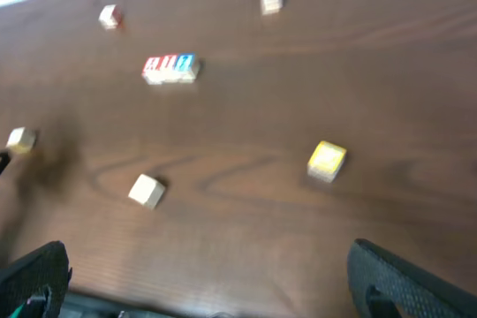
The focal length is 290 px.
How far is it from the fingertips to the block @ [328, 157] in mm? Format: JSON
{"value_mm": 275}

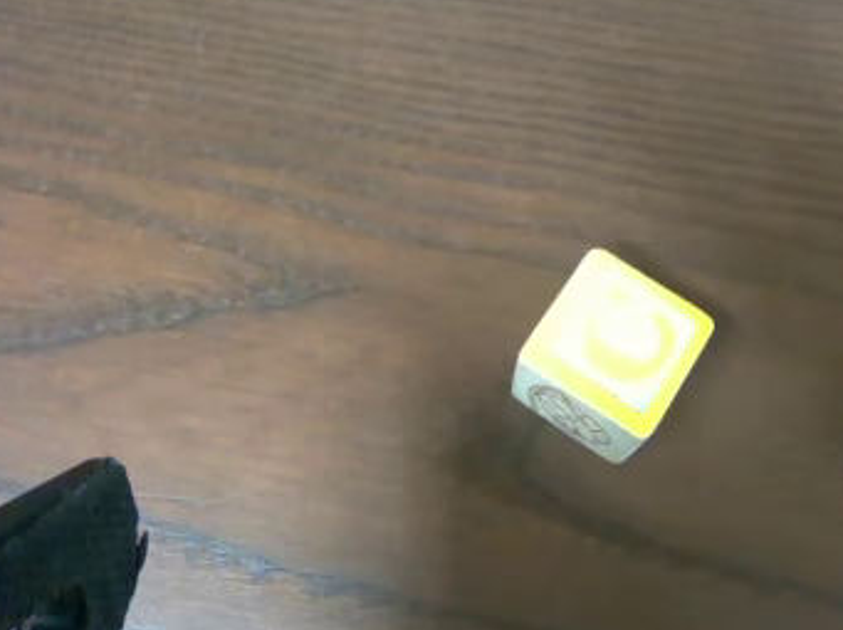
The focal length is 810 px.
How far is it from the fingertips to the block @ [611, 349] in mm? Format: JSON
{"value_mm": 68}

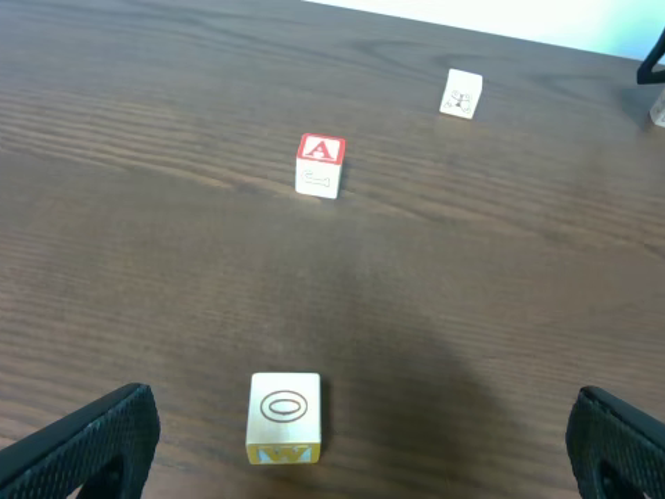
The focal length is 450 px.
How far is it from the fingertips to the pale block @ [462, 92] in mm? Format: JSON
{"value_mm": 356}

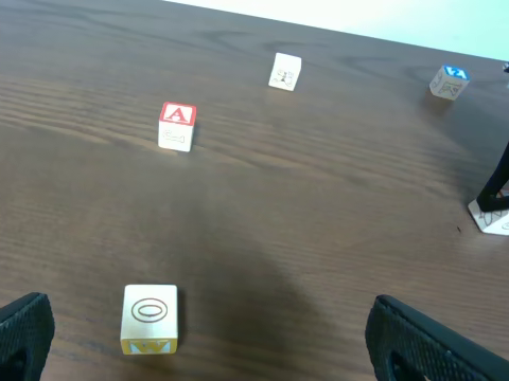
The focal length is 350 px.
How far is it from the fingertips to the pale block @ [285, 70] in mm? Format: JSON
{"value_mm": 356}

